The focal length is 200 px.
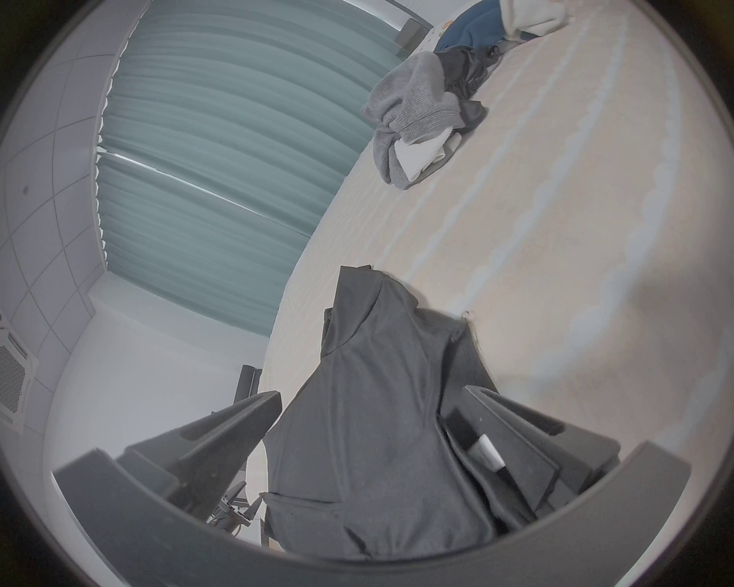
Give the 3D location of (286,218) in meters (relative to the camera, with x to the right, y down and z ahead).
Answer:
(-0.632, -0.599, 1.449)

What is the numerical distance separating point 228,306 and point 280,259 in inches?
40.34

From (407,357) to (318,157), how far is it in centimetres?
143.8

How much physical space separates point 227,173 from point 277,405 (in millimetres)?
1676

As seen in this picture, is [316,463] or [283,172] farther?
[283,172]

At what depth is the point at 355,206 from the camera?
0.549 m

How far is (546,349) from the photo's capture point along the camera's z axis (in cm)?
8.6

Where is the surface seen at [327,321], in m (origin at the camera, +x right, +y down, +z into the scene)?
(-0.067, 0.049, 0.339)

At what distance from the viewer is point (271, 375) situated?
743 millimetres

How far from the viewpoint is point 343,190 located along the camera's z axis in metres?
0.864

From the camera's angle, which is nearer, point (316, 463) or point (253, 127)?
point (316, 463)

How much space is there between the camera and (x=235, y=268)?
1706 mm

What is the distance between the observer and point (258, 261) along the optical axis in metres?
1.696

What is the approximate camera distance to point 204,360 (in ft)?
6.097

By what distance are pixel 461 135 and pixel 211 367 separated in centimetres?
279.0

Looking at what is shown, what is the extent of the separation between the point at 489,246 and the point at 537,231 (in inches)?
1.54

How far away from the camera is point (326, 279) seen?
51.6 centimetres

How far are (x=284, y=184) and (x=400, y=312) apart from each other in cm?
147.5

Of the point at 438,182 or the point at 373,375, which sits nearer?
the point at 373,375

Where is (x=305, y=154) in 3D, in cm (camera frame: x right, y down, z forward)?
(-40.9, -93.2, 113.3)

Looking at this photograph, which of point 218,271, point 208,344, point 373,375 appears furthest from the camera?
point 208,344

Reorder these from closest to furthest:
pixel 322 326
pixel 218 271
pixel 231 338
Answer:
pixel 322 326 → pixel 218 271 → pixel 231 338

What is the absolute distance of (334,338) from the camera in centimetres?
30.3
